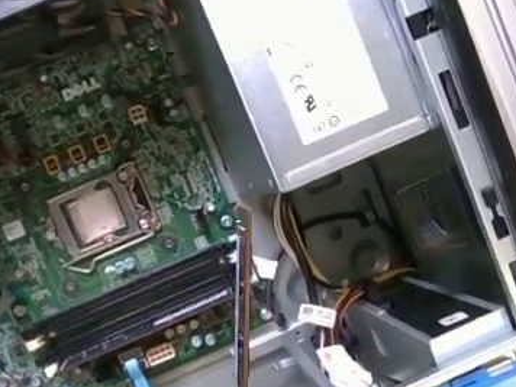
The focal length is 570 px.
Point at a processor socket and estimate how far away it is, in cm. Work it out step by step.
Position in the image: (107, 215)
Endpoints: (61, 239), (150, 197)
Size in pixels = √((150 - 61)² + (239 - 197)²) = 98 px
Physical size ≈ 6.8 cm
Depth = focal length × physical size / size in pixels = 570 × 6.8 / 98 = 39.6 cm
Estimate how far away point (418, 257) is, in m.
0.395
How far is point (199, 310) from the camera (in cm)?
38.5
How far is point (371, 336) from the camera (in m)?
0.369
